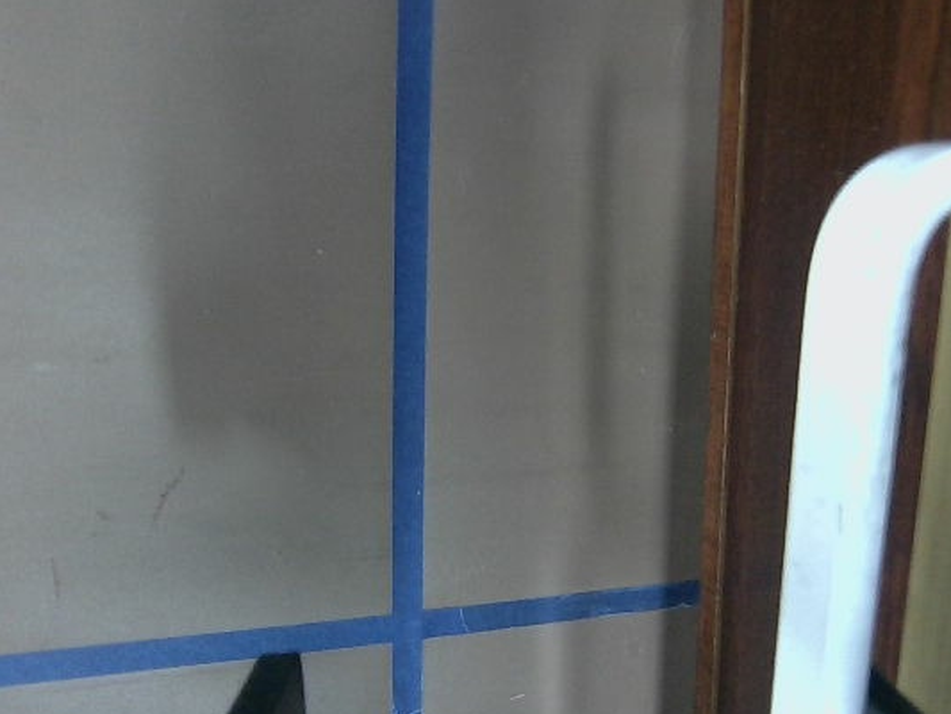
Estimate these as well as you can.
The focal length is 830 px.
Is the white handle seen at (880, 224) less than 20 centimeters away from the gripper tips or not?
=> yes
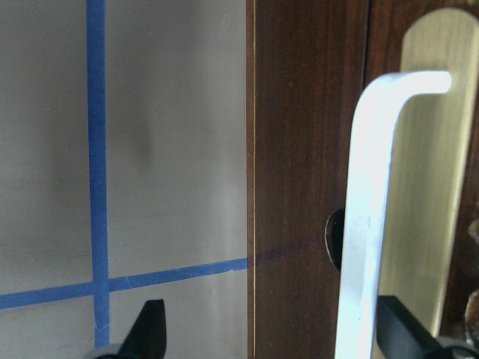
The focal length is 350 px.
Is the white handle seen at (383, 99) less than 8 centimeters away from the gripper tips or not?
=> no
